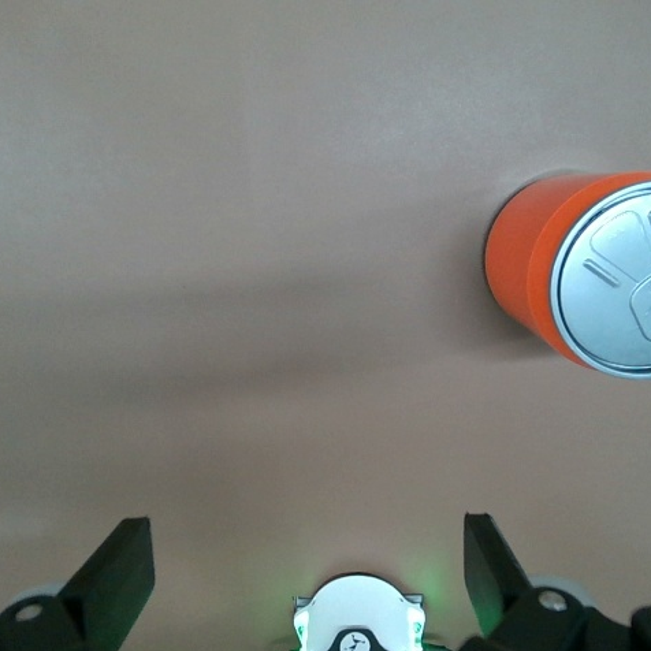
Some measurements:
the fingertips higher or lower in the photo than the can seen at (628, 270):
lower
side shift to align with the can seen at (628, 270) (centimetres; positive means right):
24
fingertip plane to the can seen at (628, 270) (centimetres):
26
